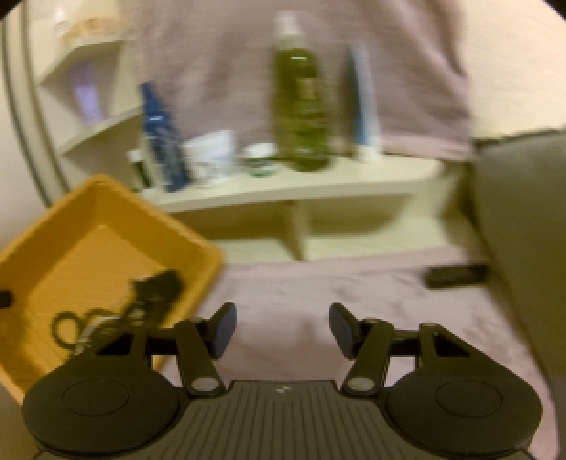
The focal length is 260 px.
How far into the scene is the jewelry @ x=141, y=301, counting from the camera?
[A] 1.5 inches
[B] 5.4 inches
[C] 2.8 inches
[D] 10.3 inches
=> [D] 10.3 inches
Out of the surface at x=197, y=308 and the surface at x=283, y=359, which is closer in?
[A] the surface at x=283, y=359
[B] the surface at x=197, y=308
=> [A] the surface at x=283, y=359
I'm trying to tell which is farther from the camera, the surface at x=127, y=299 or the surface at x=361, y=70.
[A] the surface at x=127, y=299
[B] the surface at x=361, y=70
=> [A] the surface at x=127, y=299
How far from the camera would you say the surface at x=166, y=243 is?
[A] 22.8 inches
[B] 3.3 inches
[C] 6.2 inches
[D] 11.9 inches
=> [D] 11.9 inches
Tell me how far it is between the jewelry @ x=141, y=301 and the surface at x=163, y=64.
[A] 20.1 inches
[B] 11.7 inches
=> [B] 11.7 inches
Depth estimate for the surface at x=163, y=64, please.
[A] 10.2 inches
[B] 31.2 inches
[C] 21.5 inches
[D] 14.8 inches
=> [A] 10.2 inches
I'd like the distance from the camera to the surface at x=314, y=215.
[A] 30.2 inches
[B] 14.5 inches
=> [B] 14.5 inches
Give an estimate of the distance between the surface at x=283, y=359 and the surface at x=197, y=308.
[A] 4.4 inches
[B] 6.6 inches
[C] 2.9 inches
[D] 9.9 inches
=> [A] 4.4 inches
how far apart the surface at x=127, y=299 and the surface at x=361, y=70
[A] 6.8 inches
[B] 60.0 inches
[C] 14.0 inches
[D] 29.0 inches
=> [C] 14.0 inches
